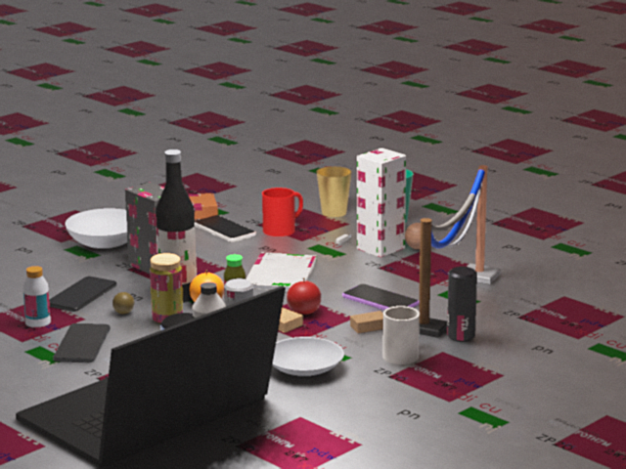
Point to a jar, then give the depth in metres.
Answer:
(165, 286), 3.199 metres

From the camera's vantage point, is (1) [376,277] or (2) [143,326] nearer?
(2) [143,326]

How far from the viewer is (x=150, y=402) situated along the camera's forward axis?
8.890 ft

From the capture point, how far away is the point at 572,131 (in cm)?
438.0

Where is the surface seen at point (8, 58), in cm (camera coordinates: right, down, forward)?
(-92.1, -53.4, 511.0)

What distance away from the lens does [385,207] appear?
352.5cm

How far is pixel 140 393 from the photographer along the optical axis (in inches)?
105.56

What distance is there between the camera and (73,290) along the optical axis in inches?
132.83

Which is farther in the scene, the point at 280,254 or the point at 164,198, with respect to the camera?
the point at 280,254

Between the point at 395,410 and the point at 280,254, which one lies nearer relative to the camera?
the point at 395,410

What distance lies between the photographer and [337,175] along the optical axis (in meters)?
3.816

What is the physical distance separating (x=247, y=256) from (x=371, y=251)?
260 mm

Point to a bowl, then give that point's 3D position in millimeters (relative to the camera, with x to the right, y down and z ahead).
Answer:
[99,228], at (-467, -14, 3695)

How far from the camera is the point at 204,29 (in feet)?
17.810

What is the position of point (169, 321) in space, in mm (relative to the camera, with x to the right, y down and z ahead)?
(-268, 164, 3159)

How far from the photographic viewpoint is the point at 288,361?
3068mm

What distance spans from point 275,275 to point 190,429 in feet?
2.224

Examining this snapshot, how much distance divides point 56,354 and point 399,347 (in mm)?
628

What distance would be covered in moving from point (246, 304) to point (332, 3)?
3.139m
